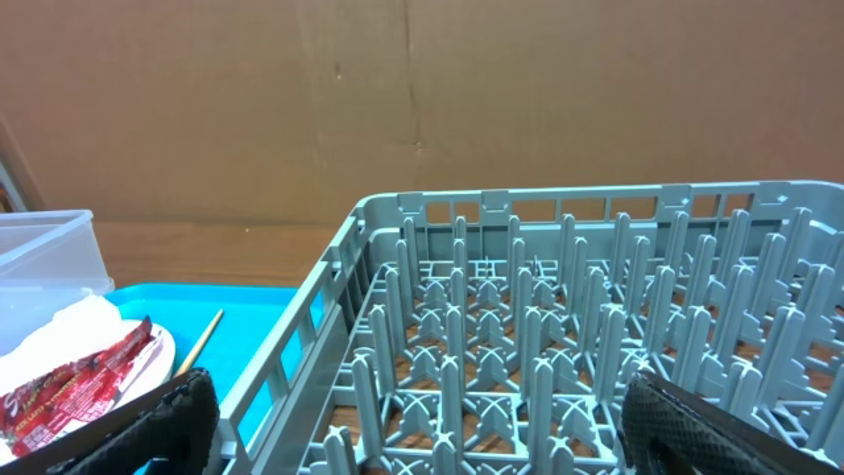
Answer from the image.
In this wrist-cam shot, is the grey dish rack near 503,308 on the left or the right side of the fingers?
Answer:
right
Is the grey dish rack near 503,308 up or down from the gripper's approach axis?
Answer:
down
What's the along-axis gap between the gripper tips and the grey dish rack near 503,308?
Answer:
29 cm
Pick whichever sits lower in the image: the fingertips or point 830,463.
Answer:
point 830,463
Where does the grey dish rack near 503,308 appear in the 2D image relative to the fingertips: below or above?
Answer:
above
